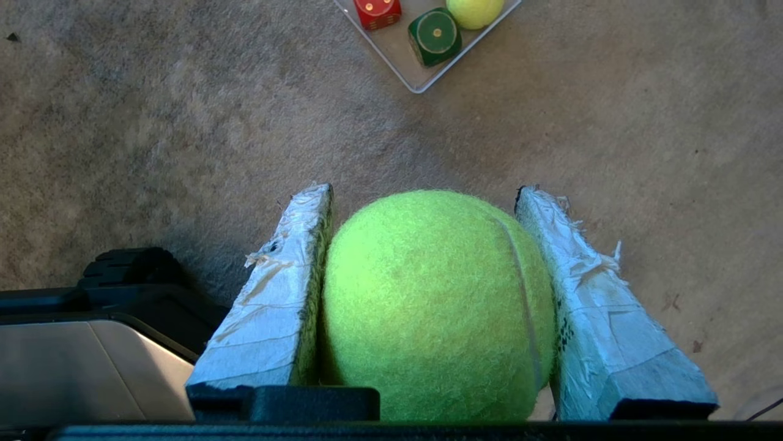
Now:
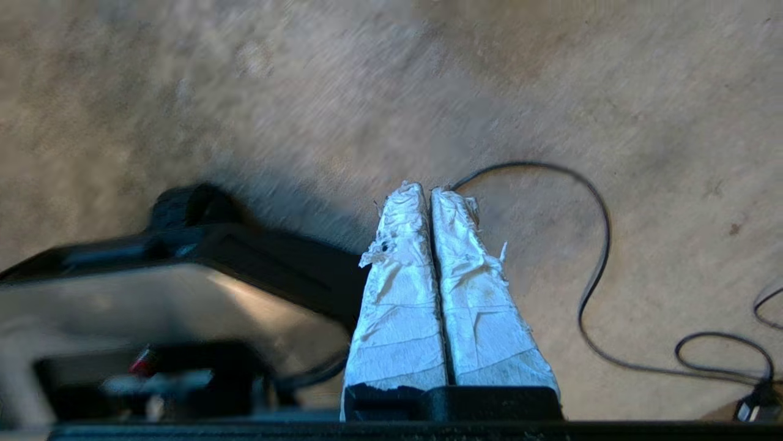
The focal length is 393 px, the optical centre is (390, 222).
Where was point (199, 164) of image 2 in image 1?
[155, 230]
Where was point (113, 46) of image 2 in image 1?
[95, 105]
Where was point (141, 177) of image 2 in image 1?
[85, 239]
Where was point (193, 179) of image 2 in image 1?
[144, 244]
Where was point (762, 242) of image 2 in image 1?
[725, 363]
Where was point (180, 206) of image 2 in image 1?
[121, 267]
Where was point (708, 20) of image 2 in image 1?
[649, 145]
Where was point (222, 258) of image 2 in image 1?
[152, 317]
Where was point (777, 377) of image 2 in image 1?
out of view
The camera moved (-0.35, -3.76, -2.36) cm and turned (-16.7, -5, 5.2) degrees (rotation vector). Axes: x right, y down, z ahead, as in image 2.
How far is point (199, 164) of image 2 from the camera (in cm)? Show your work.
In image 1: (155, 230)
Lens distortion: small
With the camera's turn undone = (155, 230) rotated by (16.7, 5, -5.2) degrees = (190, 135)
Shift in y = 135 - 164 = -29 px
Pixels from centre = 135 - 222 = -87 px
Depth = (focal length * move down - pixels from centre * move ahead) / shift = (393 * (-3.76) - (-87) * (-2.36)) / (-29) = (-1477.68 - 205.32) / (-29) = -1683 / (-29) = 58.0 cm
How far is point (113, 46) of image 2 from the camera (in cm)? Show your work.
In image 1: (95, 105)
Lens distortion: small
With the camera's turn undone = (95, 105) rotated by (16.7, 5, -5.2) degrees = (98, 7)
Shift in y = 7 - 46 = -39 px
Pixels from centre = 7 - 222 = -215 px
Depth = (focal length * move down - pixels from centre * move ahead) / shift = (393 * (-3.76) - (-215) * (-2.36)) / (-39) = (-1477.68 - 507.4) / (-39) = -1985.08 / (-39) = 50.9 cm
